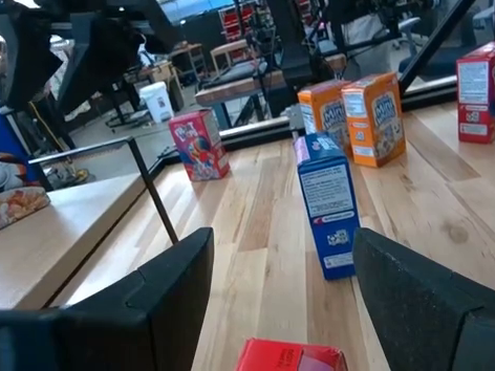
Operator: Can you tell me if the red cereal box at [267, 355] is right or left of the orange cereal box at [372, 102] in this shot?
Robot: left
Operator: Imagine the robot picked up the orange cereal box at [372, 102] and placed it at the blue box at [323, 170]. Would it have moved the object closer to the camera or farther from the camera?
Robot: closer
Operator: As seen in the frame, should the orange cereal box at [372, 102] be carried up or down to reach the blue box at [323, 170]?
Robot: down
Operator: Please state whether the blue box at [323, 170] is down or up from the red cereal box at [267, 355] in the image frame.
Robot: up
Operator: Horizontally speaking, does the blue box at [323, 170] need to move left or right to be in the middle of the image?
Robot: left
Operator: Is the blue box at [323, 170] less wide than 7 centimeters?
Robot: yes
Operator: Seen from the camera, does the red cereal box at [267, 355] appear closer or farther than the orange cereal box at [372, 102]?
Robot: closer
